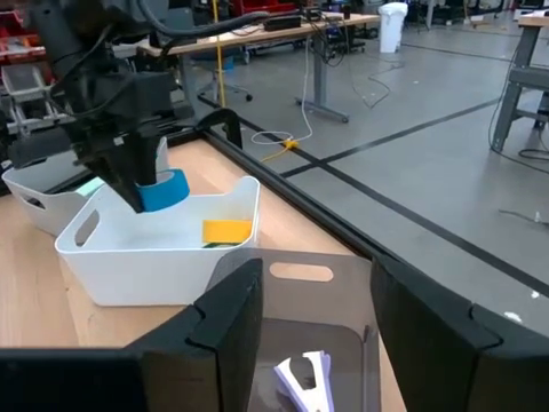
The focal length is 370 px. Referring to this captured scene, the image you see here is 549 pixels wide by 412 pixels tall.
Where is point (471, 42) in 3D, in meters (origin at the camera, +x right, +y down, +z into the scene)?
(2.815, -2.327, 5.211)

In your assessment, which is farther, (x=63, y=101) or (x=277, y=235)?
(x=277, y=235)

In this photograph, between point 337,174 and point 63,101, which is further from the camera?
point 337,174

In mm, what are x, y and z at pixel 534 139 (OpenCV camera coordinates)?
(1851, -476, 2584)

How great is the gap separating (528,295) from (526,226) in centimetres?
51.0

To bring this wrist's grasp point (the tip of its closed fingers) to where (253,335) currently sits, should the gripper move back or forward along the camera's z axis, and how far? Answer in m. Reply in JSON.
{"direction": "back", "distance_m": 0.023}

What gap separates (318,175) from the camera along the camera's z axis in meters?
2.353

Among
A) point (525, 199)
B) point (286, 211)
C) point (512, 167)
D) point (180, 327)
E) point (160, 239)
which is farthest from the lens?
point (512, 167)

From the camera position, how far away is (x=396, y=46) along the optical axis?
5.032 m

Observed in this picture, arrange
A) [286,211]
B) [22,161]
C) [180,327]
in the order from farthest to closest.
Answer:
[286,211] > [22,161] > [180,327]

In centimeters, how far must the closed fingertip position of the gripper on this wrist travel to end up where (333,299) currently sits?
24.1

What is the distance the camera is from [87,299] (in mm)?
406

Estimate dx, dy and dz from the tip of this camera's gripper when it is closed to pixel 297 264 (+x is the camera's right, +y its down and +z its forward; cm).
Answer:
(0.9, 3.6, 23.6)

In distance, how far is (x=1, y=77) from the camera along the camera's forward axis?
193.7 centimetres

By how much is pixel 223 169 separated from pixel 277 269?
0.336 m

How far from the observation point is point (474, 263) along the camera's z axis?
1595 millimetres

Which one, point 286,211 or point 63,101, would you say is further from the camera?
point 286,211

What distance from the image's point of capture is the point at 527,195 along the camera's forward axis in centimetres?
200.9

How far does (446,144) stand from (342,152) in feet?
2.482

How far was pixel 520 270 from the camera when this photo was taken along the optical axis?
154.3cm

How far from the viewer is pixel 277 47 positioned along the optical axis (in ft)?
18.199

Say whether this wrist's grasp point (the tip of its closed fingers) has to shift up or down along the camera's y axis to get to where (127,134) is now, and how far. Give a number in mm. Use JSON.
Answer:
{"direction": "up", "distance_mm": 90}

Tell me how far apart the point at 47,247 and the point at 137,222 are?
0.132 meters

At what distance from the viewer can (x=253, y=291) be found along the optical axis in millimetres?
83

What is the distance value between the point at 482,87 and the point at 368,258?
3.984 meters

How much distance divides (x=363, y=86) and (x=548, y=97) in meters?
1.830

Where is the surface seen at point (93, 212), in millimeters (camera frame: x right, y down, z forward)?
(-205, 7, 422)
